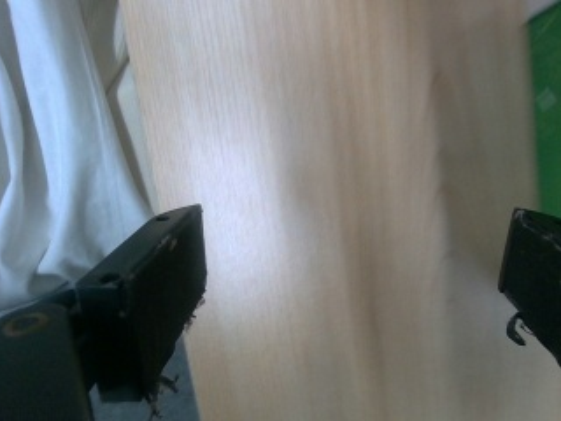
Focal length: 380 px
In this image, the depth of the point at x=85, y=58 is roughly 19.0 centimetres.
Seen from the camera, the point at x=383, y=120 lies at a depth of 15.4 centimetres.
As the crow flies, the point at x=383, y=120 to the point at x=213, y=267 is 9.8 centimetres.
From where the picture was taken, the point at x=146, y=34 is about 16.1 centimetres away.
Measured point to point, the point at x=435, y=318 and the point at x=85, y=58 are 20.5 centimetres apart.
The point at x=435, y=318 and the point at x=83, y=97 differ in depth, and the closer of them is the point at x=435, y=318.
